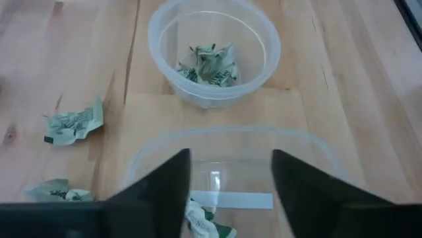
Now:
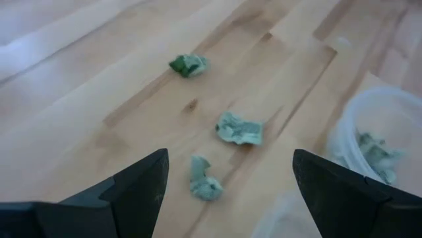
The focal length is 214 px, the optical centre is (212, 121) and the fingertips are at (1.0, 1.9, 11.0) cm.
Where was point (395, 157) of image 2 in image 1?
[229, 52]
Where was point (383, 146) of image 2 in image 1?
[214, 50]
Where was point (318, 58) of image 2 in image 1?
[126, 1]
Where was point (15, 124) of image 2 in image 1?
out of view
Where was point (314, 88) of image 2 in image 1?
[136, 34]
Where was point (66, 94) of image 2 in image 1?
out of view
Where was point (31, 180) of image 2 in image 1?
out of view
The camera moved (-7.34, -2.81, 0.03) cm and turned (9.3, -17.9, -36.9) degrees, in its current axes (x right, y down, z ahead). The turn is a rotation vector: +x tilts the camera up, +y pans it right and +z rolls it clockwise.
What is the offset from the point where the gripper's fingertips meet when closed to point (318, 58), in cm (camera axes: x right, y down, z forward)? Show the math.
In image 1: (126, 1)
Lens distortion: small
With the camera's turn undone = (126, 1) rotated by (-9.3, 17.9, 36.9) degrees = (265, 39)
Disparity in x = 265 - 318 = -53 px
Pixels from centre = 265 - 212 = 53 px
Depth = (focal length * move right - pixels from centre * move ahead) / disparity = (214 * (-7.34) - 53 * 0.03) / (-53) = (-1570.76 - 1.59) / (-53) = -1572.35 / (-53) = 29.7 cm
Right of the camera = (x - centre x) * depth / focal length = (318 - 212) * 29.7 / 214 = 14.7 cm
Down from the camera = (y - centre y) * depth / focal length = (58 - 121) * 29.7 / 214 = -8.7 cm
From the fingertips = (right, down, depth) - fingertips = (14.7, -8.7, 29.7) - (1.0, 1.9, 11.0) = (13.7, -10.6, 18.7) cm
Between the fingers? no
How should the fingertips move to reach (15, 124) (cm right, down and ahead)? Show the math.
In image 1: out of view, so can't triangulate
Estimated depth ≈ 18.2 cm
Right of the camera ≈ -17.0 cm
Down from the camera ≈ 0.3 cm
From the fingertips = (right, down, depth) - fingertips = (-17.0, 0.3, 18.2) - (1.0, 1.9, 11.0) = (-18.0, -1.6, 7.2) cm
Between the fingers? no
